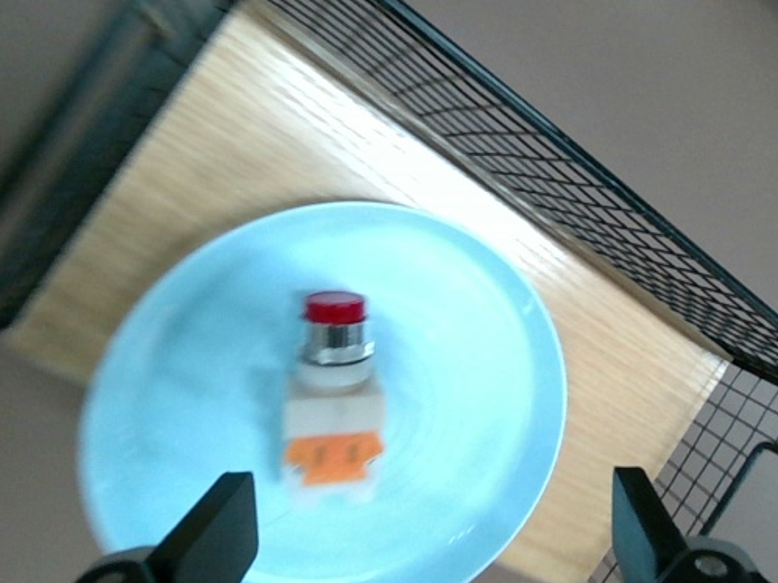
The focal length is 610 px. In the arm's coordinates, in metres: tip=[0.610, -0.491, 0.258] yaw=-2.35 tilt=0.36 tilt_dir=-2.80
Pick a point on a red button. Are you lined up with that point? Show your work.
Red button: at (334, 309)
Where the gripper would land: (374, 348)
Offset right in the image ~ -0.015 m
Offset up in the image ~ 0.020 m
Image right, in the arm's axes = (cos(yaw), sin(yaw)) = (cos(-2.35), sin(-2.35)) = (-0.703, -0.711)
Image up, in the arm's axes = (-sin(yaw), cos(yaw)) = (0.711, -0.703)
Move = offset right * image right + offset up * image up = -0.015 * (-0.703, -0.711) + 0.020 * (0.711, -0.703) = (0.025, -0.003) m
Target = tip + move = (0.610, -0.491) + (0.025, -0.003) = (0.635, -0.494) m
Length of the move = sqrt(0.025**2 + (-0.003)**2) = 0.025 m
Lined up (within 0.02 m)? 0.025 >= 0.02, so no
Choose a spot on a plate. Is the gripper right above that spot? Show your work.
Plate: at (184, 399)
Where the gripper would land: (374, 348)
Offset right in the image ~ -0.078 m
Offset up in the image ~ -0.016 m
Image right, in the arm's axes = (cos(yaw), sin(yaw)) = (cos(-2.35), sin(-2.35)) = (-0.703, -0.711)
Image up, in the arm's axes = (-sin(yaw), cos(yaw)) = (0.711, -0.703)
Move = offset right * image right + offset up * image up = -0.078 * (-0.703, -0.711) + (-0.016) * (0.711, -0.703) = (0.043, 0.067) m
Target = tip + move = (0.610, -0.491) + (0.043, 0.067) = (0.653, -0.424) m
Length of the move = sqrt(0.043**2 + 0.067**2) = 0.080 m
Lined up (within 0.02 m)? 0.080 >= 0.02, so no
